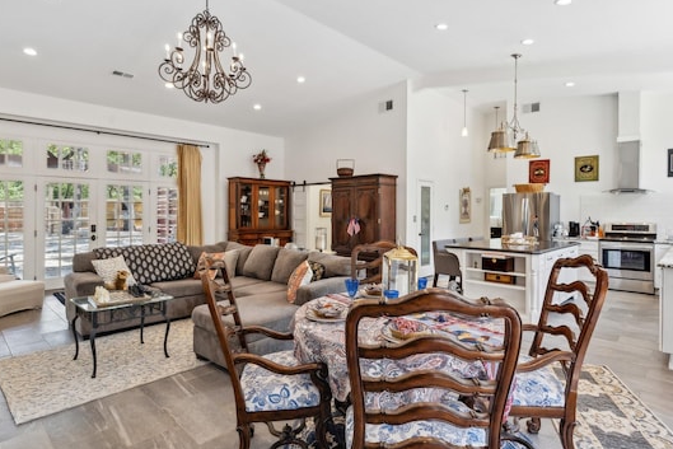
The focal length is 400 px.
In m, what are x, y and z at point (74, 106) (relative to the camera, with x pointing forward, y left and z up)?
(6.28, 4.15, 1.88)

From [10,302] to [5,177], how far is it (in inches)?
84.5

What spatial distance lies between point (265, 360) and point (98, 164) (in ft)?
21.3

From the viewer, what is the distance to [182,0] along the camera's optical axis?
4.38 meters

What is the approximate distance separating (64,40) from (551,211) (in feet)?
24.5

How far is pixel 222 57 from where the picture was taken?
18.5ft

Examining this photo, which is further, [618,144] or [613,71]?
[618,144]

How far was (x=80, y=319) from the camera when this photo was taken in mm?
4118

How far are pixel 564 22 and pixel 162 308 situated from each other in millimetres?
5234

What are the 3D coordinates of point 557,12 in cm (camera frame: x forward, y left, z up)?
(416, -235, 225)

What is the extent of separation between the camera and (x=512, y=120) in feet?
26.4

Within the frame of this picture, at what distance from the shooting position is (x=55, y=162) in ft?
21.1

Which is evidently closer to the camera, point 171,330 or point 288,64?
point 171,330

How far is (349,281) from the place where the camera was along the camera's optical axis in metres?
2.28

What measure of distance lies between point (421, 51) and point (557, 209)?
149 inches

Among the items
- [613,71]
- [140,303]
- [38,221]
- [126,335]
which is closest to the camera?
[140,303]

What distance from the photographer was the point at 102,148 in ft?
22.6

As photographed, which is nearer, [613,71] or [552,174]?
[613,71]

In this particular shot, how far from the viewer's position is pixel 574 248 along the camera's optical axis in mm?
5554

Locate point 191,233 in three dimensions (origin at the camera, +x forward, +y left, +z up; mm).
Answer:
(7710, 2804, -168)

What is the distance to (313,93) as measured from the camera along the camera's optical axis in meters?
7.12

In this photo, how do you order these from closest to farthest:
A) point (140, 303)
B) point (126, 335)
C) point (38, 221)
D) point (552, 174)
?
point (140, 303)
point (126, 335)
point (38, 221)
point (552, 174)

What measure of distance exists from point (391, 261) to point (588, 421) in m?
1.65
